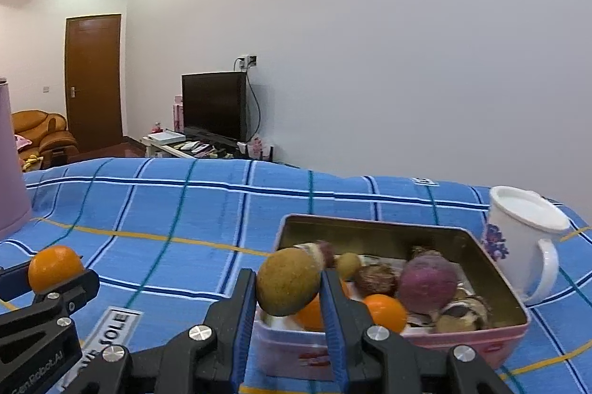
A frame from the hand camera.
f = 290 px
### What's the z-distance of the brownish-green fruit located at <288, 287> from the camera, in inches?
Around 4.3 in.

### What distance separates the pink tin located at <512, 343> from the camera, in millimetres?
That's 142 mm.

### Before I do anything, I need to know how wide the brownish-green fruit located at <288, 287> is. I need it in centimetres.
About 2.5 cm.

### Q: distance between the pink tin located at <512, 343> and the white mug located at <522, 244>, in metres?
That's roughly 0.101 m.

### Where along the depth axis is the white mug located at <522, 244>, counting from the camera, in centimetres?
I'd say 19.9 cm.

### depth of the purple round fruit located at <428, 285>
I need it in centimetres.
Maybe 20.2 cm.

